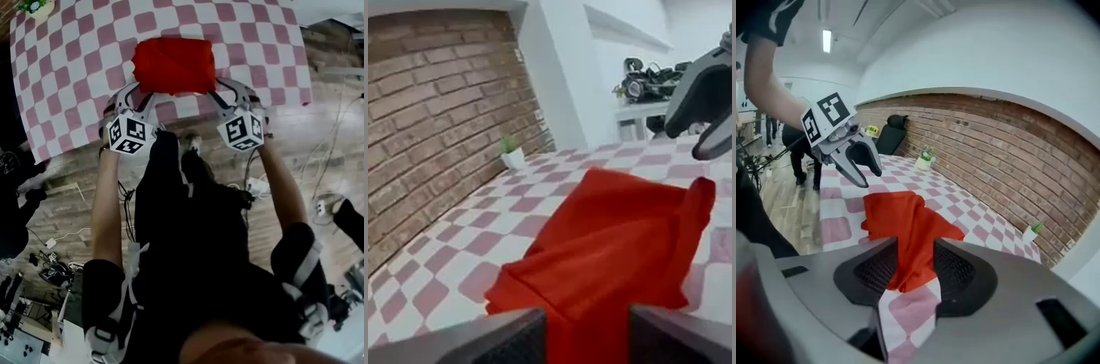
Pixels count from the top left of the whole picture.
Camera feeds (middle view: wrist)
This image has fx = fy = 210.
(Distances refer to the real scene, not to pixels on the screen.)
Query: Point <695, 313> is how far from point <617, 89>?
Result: 165.9 cm
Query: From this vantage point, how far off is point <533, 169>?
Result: 75.2 cm
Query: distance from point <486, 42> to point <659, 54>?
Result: 419.2 cm
